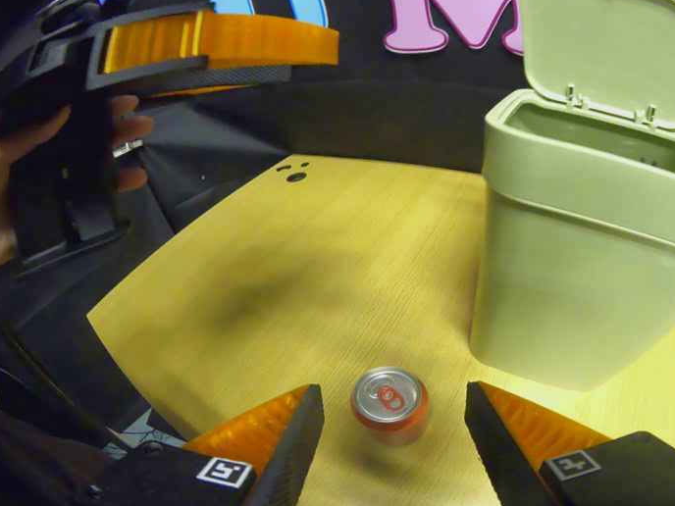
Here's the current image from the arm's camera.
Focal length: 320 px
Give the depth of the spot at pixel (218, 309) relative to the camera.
Measured from the camera, the spot at pixel (218, 309) is 475 millimetres away.
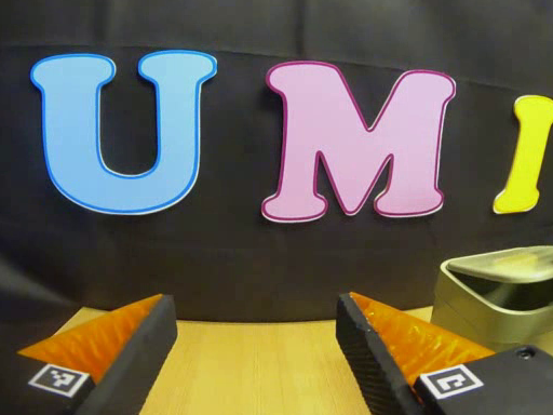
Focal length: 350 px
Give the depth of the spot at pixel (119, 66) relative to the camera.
Measured from the camera, the spot at pixel (119, 66) is 487 millimetres away.
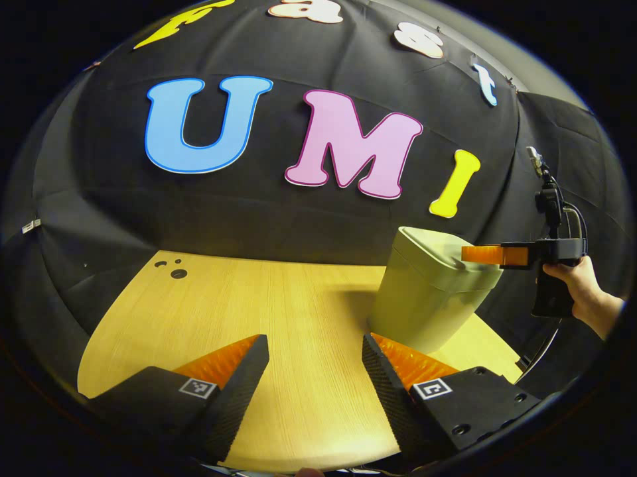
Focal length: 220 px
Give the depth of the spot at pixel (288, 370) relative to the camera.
Measured from the camera, the spot at pixel (288, 370) is 340 millimetres away.
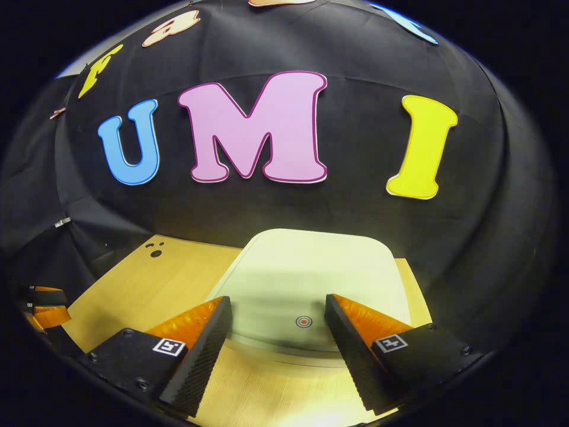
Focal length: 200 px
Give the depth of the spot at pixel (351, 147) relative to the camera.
Measured from the camera, the spot at pixel (351, 147) is 375 millimetres away.
